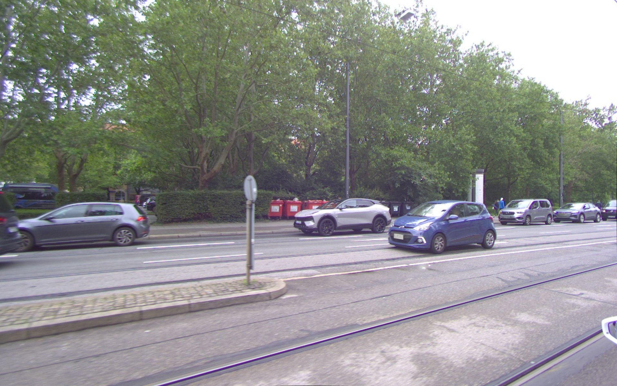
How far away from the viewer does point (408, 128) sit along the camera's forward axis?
2982 centimetres

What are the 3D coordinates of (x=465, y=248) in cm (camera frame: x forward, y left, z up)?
(944, -461, -152)

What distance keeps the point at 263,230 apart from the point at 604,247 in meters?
12.7

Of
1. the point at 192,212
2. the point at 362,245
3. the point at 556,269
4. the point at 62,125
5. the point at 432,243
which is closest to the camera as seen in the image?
the point at 556,269

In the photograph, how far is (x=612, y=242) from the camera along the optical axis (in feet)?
36.4

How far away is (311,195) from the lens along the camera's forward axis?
80.0 feet

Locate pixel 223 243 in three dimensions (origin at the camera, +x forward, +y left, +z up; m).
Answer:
(10.34, 2.85, -1.52)

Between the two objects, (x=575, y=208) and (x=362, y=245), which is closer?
(x=362, y=245)

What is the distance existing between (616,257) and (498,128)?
27.7 metres

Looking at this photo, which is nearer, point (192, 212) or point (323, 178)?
point (192, 212)

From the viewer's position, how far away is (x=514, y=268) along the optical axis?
6846 mm

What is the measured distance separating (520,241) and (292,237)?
8301 mm

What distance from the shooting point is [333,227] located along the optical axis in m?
14.3

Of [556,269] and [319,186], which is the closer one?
[556,269]

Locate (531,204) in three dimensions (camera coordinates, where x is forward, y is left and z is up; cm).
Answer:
(2208, -1540, -64)

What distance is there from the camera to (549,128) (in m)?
36.7

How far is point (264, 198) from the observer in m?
20.1

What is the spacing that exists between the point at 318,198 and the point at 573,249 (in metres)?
15.6

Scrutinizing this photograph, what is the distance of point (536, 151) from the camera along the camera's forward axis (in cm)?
3618

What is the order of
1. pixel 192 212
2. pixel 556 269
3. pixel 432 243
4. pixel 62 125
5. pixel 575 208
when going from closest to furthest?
pixel 556 269 < pixel 432 243 < pixel 62 125 < pixel 192 212 < pixel 575 208

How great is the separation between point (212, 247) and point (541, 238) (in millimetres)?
11997

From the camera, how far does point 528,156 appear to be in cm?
4105

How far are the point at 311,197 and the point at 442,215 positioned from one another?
14.1 m
